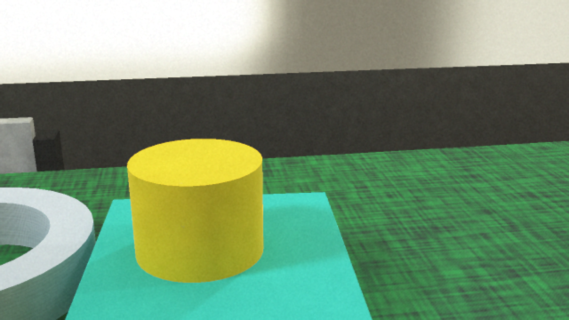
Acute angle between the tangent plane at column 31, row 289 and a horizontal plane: 90 deg
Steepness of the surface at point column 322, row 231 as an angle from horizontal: 0 deg
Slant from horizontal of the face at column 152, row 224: 90 deg
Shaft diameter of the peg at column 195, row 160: 5.2 cm
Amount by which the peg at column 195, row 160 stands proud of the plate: 3.9 cm
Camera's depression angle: 21 deg
